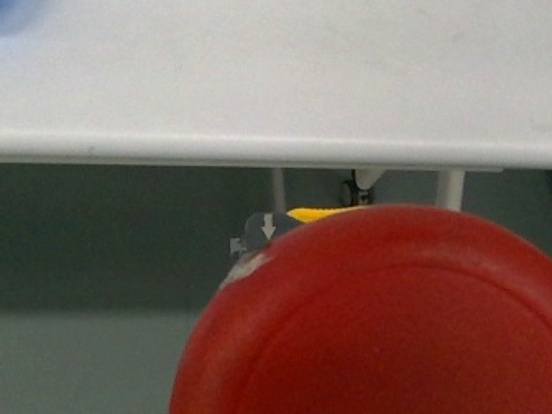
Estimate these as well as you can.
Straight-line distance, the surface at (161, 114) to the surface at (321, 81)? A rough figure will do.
112 mm.
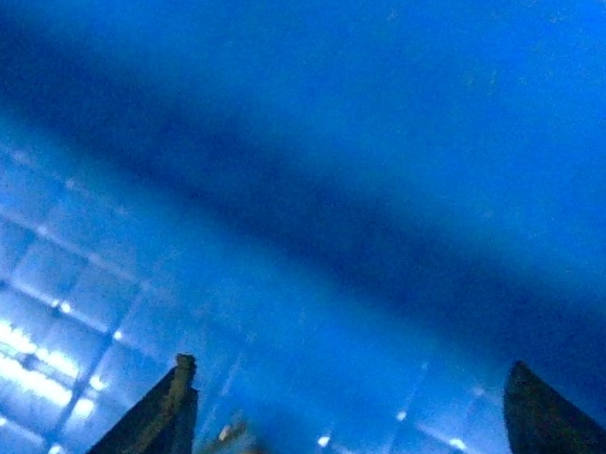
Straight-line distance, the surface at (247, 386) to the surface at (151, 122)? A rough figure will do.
106 mm.
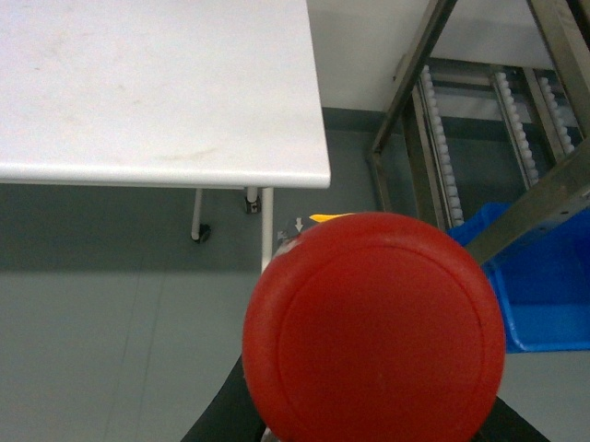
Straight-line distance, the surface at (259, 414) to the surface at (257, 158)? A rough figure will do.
385 mm.
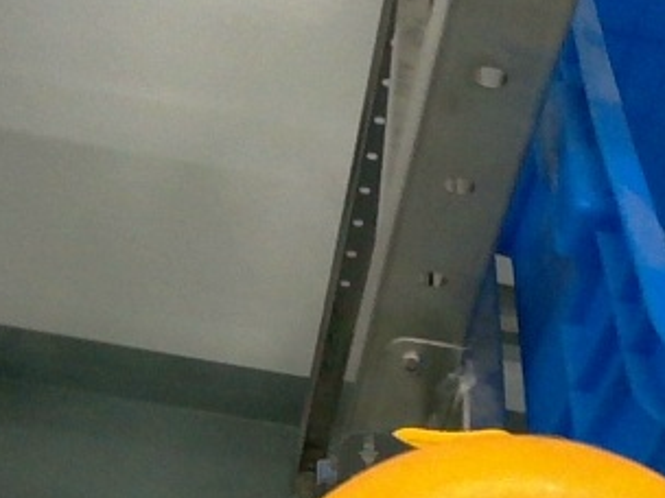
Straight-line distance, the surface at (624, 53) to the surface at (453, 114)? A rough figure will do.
197 mm.
